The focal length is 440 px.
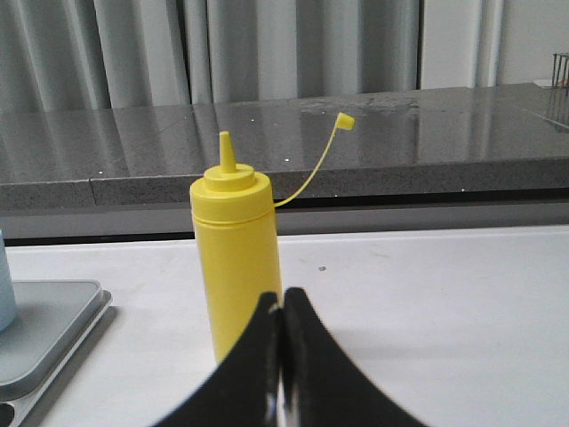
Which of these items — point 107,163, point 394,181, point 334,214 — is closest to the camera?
point 394,181

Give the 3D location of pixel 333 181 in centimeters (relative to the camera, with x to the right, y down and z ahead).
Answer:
(6.8, -2.9, 57.3)

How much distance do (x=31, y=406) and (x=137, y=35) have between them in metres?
1.041

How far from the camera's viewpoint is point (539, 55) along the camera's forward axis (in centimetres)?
108.5

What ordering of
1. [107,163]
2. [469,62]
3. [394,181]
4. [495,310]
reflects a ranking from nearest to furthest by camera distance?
[495,310], [394,181], [107,163], [469,62]

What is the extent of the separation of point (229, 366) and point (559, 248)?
22.15 inches

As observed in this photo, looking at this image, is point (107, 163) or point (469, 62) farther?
point (469, 62)

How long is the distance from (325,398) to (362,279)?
0.440 m

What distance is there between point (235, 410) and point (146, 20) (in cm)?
121.2

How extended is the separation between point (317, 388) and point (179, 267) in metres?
0.506

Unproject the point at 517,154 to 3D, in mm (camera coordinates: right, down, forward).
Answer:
(302, -63, 565)

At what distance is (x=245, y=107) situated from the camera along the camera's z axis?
107.3 cm

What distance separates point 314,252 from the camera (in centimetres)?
56.4

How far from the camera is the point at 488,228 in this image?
0.589 metres

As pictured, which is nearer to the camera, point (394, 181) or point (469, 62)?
point (394, 181)

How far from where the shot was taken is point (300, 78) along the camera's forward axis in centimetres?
115.3

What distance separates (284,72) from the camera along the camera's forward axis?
1.158 meters

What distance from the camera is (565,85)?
1020 mm

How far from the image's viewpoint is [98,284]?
457 mm

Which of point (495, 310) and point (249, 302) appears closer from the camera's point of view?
point (249, 302)

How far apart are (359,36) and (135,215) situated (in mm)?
760

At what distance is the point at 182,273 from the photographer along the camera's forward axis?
54.0cm

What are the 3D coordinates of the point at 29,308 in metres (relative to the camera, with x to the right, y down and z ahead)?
(-0.241, 0.100, 0.422)
